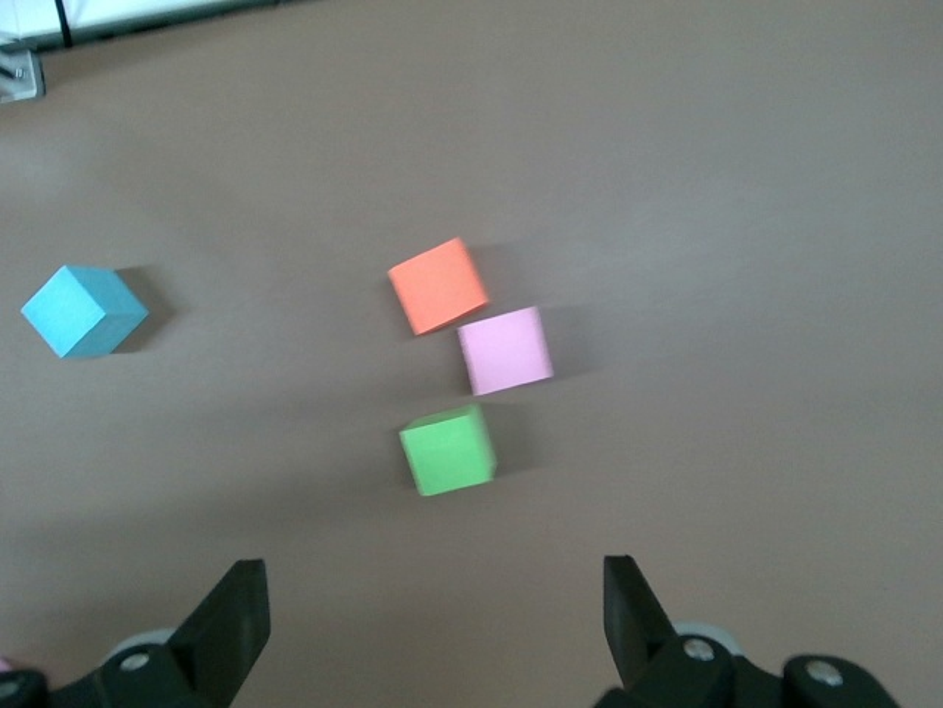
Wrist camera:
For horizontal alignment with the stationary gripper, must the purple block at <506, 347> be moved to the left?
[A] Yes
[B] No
[A]

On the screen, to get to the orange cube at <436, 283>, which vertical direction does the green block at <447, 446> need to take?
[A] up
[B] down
[A]

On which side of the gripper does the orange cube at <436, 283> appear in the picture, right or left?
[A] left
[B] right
[A]

